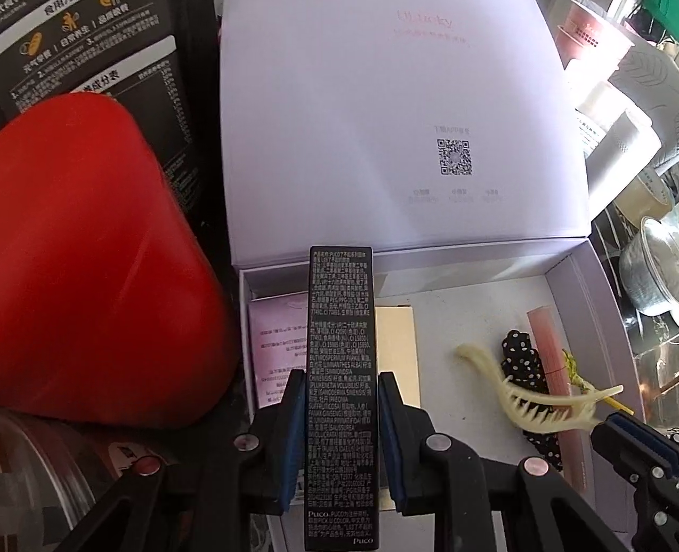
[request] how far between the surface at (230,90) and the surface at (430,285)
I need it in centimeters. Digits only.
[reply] 15.7
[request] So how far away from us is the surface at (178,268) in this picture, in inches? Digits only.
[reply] 3.8
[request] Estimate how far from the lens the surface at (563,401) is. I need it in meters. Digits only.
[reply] 0.147
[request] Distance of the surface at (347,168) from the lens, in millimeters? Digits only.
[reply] 144
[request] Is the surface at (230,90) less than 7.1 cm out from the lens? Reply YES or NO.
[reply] NO.
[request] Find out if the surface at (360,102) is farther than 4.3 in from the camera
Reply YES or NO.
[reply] YES.
